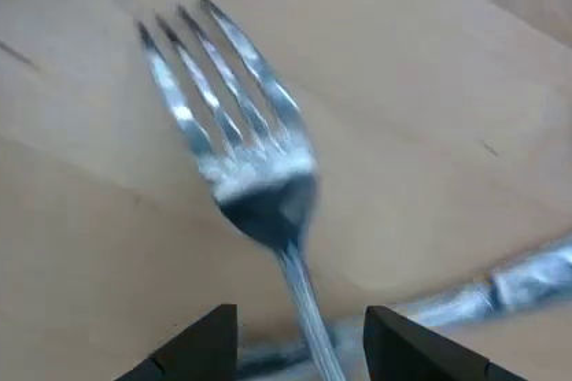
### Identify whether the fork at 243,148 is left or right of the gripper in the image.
Left

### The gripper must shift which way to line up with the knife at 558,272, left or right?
Right

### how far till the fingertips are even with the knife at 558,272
1.3 inches

